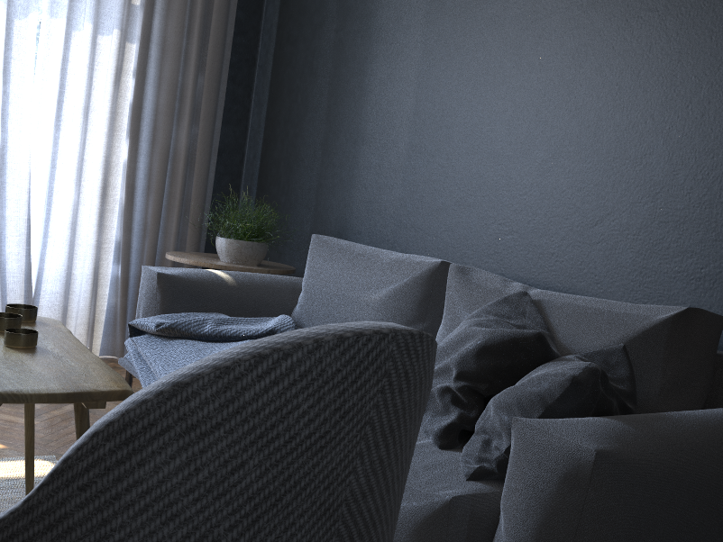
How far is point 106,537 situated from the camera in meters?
0.66

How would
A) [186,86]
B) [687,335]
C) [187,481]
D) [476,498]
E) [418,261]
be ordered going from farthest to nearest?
[186,86] > [418,261] > [687,335] > [476,498] > [187,481]

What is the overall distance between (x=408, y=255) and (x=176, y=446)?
2.15 meters

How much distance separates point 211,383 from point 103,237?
3.54m

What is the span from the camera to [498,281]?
2383 mm

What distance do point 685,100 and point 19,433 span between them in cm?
239

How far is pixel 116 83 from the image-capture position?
12.9 ft

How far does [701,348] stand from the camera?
185 cm

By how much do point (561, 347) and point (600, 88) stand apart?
0.91m

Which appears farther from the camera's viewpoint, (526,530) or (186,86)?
(186,86)

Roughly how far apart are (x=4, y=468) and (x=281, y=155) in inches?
87.8

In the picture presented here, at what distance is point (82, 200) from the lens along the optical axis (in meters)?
3.91

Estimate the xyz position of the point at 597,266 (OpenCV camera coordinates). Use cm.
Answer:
(71, -2, 240)

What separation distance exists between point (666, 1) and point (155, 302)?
2.02m

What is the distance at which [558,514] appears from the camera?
1315 millimetres

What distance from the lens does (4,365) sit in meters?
1.48

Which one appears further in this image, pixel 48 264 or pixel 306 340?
pixel 48 264

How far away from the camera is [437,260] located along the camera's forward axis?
8.46ft

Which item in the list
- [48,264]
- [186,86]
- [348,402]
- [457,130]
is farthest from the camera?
[186,86]

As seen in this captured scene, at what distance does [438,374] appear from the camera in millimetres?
1883

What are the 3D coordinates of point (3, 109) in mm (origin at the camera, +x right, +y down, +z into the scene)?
(-1624, -734, 3647)

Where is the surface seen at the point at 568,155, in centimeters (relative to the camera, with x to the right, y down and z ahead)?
(66, -37, 253)

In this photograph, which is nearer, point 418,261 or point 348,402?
point 348,402
